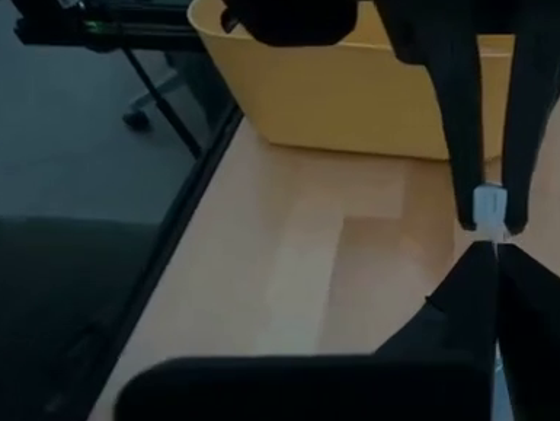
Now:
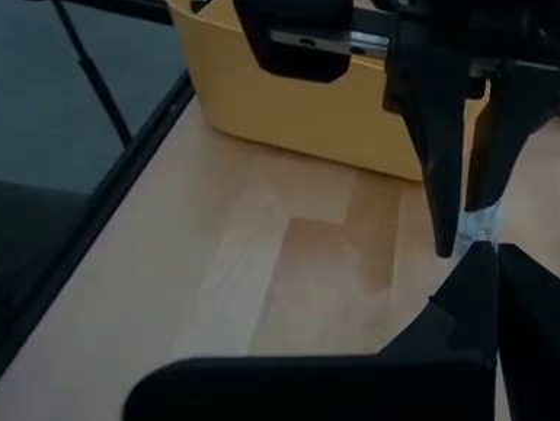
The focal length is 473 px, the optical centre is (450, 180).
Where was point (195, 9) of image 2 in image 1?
[227, 30]
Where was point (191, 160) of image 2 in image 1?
[248, 175]
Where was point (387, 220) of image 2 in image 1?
[444, 206]
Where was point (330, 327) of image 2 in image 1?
[395, 323]
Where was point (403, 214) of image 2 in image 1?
hidden
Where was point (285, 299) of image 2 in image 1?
[347, 299]
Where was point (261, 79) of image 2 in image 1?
[294, 83]
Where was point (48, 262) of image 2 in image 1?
[130, 288]
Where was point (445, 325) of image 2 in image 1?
on the gripper
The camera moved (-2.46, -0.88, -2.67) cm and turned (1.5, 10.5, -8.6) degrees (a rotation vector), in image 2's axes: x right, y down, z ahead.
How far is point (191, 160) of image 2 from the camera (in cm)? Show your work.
Same point in image 1: (248, 175)
Lens distortion: small
Corrected for the turn = (248, 175) rotated by (-1.5, -10.5, 8.6) degrees = (139, 147)
Parallax in x = 139 − 191 = -52 px
Pixels from centre = 139 − 450 = -311 px
Depth = (focal length × move right − pixels from centre × move ahead) / parallax = (473 × (-2.46) − (-311) × (-2.67)) / (-52) = (-1163.58 − 830.37) / (-52) = -1993.95 / (-52) = 38.3 cm
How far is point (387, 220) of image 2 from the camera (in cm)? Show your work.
Same point in image 1: (444, 206)
Lens distortion: small
Corrected for the turn = (444, 206) rotated by (-1.5, -10.5, 8.6) degrees = (351, 211)
Parallax in x = 351 − 387 = -36 px
Pixels from centre = 351 − 450 = -99 px
Depth = (focal length × move right − pixels from centre × move ahead) / parallax = (473 × (-2.46) − (-99) × (-2.67)) / (-36) = (-1163.58 − 264.33) / (-36) = -1427.91 / (-36) = 39.7 cm
